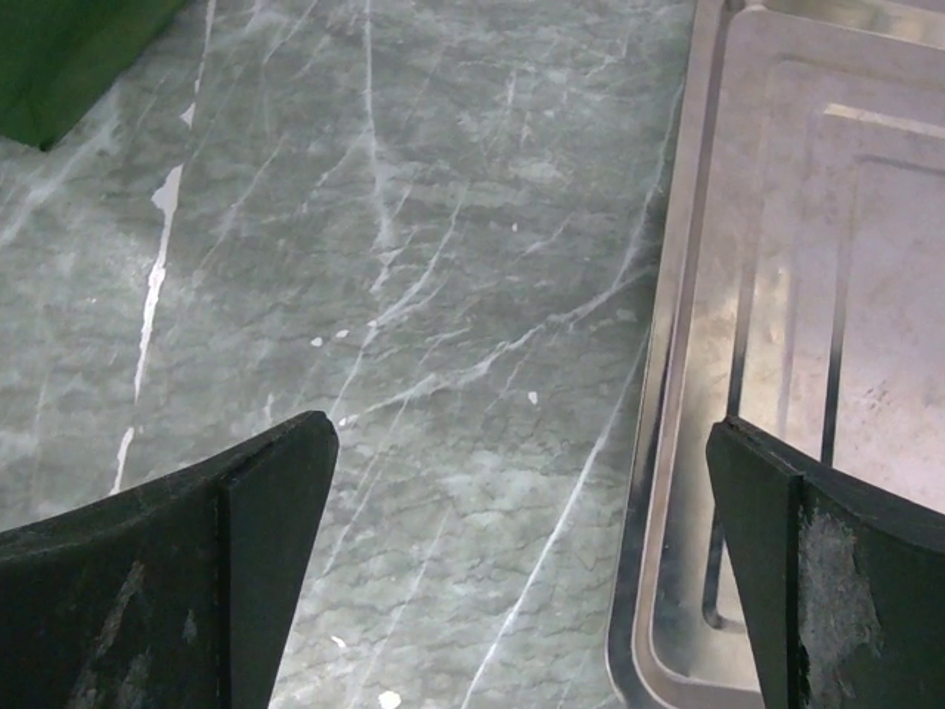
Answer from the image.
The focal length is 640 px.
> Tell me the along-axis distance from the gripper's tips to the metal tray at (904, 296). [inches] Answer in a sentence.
The remaining forward travel before the fingers are even with the metal tray is 5.0 inches.
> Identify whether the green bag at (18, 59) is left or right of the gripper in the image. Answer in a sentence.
For alignment with the green bag, the direction of travel is left.
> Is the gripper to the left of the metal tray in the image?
Yes
